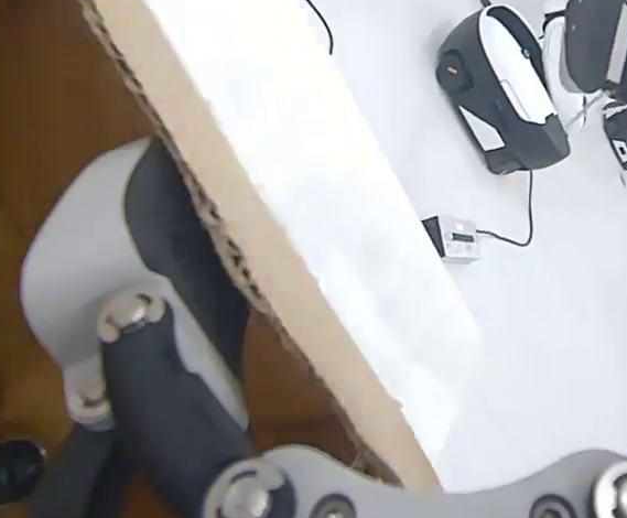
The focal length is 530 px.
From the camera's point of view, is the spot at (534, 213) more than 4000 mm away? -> no
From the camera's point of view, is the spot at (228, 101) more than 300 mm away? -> yes
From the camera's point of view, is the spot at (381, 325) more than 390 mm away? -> yes
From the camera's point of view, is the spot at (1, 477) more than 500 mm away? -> no
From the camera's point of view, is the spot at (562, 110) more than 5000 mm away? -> no
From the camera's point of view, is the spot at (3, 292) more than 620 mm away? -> no
